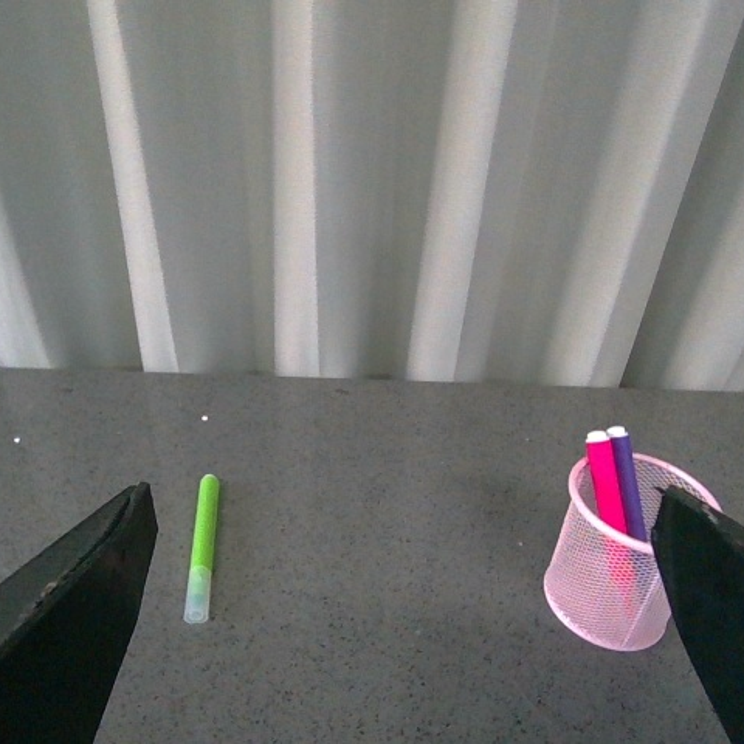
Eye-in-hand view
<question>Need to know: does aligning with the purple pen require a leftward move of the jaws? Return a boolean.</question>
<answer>false</answer>
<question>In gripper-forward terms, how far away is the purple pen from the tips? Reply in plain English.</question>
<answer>Approximately 24cm.</answer>
